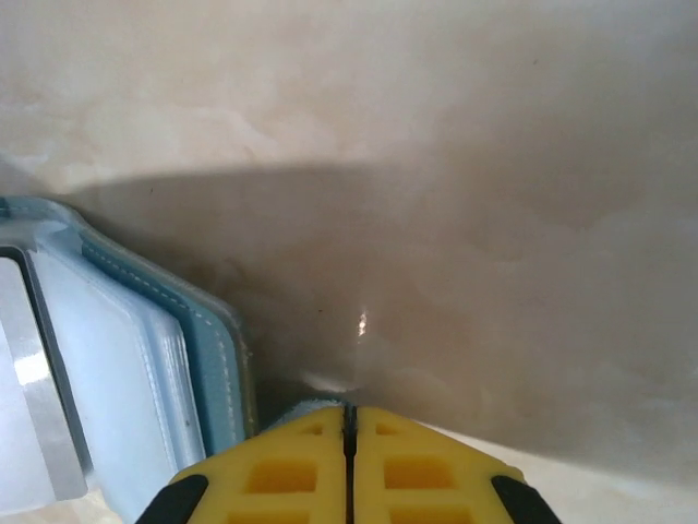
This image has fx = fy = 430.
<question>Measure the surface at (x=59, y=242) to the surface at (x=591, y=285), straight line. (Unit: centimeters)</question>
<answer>11.0 centimeters</answer>
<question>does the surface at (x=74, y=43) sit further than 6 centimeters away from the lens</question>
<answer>yes</answer>
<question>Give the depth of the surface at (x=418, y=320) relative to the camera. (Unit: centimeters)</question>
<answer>8.9 centimeters</answer>
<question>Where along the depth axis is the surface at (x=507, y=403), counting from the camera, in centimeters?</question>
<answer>8.8 centimeters</answer>
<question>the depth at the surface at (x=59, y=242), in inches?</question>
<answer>3.8 inches</answer>
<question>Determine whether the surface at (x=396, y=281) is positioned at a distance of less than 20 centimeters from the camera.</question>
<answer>yes</answer>
